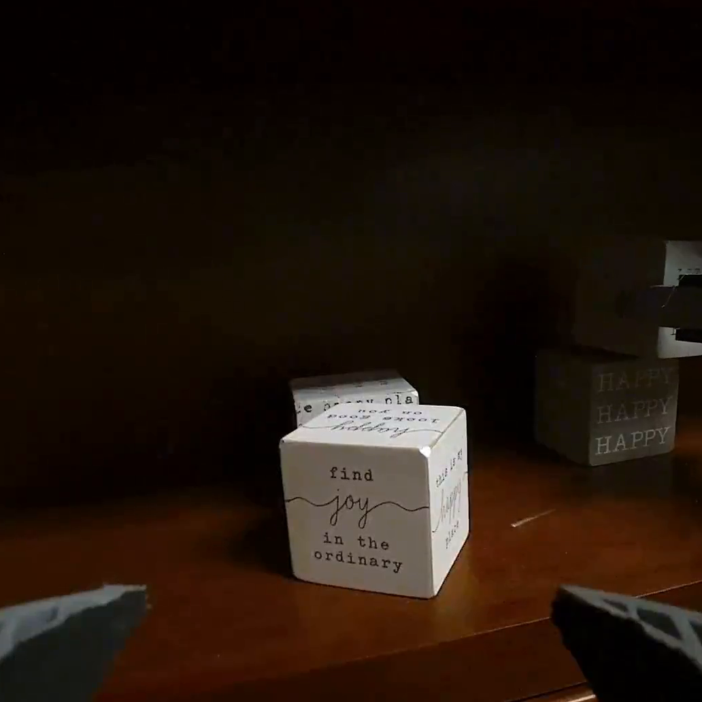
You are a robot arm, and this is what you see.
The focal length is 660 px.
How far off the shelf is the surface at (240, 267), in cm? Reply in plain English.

It's 15.3 cm up.

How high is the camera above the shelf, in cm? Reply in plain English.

The camera is at 16.7 cm.

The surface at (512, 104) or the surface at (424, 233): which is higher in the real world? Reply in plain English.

The surface at (512, 104) is higher.

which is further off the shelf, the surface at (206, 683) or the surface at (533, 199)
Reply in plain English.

It's the surface at (533, 199).

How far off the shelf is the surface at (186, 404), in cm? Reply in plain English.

Its height is 5.0 cm.

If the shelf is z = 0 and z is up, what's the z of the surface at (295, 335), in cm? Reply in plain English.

Its height is 9.6 cm.

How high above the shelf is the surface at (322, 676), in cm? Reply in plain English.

It's 0.0 cm up.

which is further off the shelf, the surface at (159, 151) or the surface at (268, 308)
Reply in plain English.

The surface at (159, 151) is higher.

